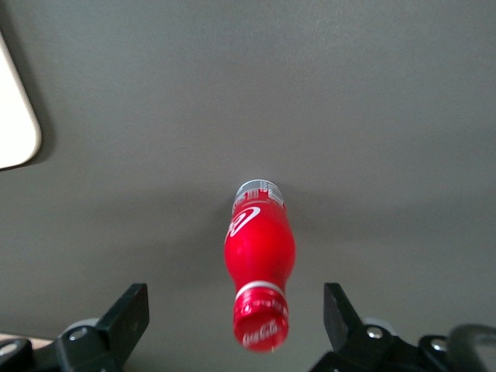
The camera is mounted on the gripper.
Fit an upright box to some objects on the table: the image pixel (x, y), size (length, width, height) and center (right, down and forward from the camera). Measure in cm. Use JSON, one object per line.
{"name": "red Coca-Cola bottle", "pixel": [260, 245], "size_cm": [4.1, 4.1, 17.0], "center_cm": [0.9, 3.2, 21.6]}

